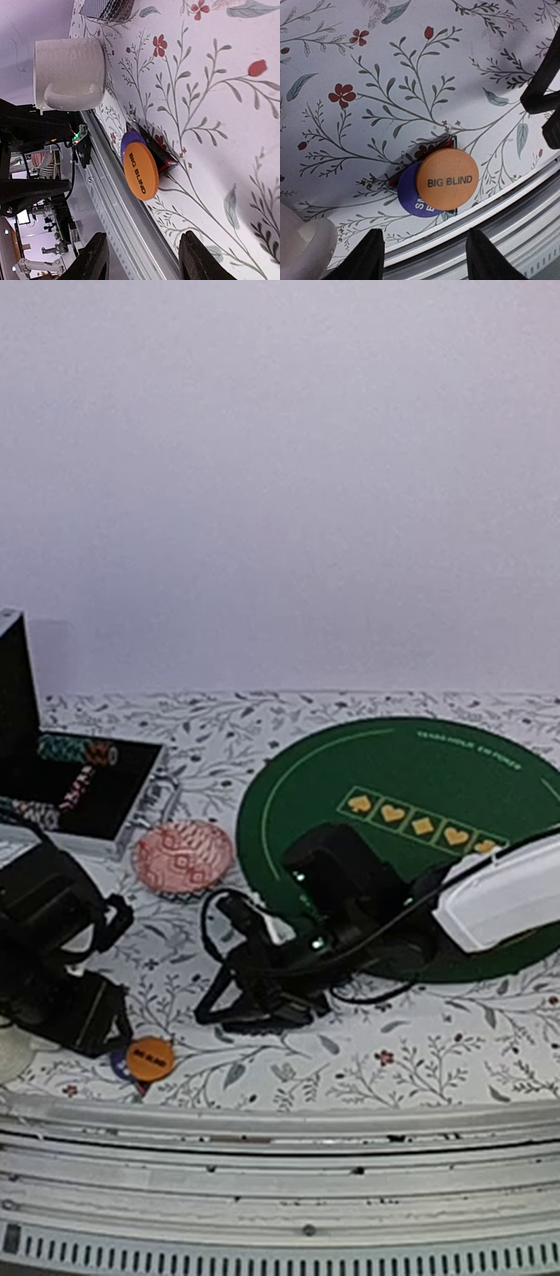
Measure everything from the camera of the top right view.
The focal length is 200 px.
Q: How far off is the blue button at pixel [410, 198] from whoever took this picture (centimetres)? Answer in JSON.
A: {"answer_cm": 14.2}
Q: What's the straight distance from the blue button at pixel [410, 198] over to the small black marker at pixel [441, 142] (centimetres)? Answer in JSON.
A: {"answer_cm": 4.9}
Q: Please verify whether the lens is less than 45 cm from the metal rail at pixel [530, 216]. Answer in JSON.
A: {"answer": true}
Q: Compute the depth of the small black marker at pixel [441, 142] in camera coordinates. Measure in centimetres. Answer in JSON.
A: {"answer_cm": 15.6}
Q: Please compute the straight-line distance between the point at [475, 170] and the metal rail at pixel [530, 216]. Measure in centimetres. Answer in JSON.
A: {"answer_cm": 11.2}
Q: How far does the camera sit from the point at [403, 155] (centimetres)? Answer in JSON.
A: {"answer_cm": 15.2}
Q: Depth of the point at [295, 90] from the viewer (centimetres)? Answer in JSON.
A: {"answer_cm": 13.0}
